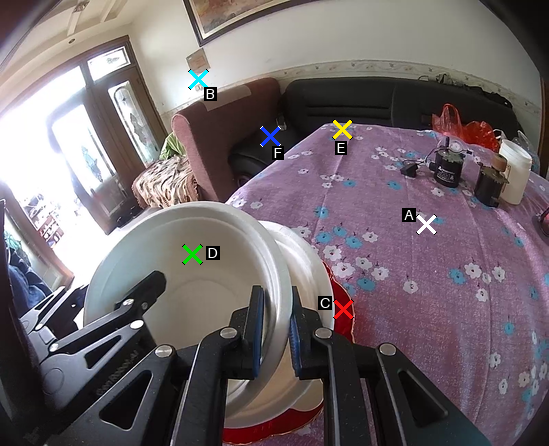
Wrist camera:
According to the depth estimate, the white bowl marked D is 16.4 cm from the camera.
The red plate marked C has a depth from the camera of 15.8 cm.
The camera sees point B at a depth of 184.1 cm.
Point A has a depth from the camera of 24.2 cm.
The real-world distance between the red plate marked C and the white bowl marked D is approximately 13.2 cm.
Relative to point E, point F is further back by 81.1 cm.
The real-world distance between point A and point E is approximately 42.7 cm.
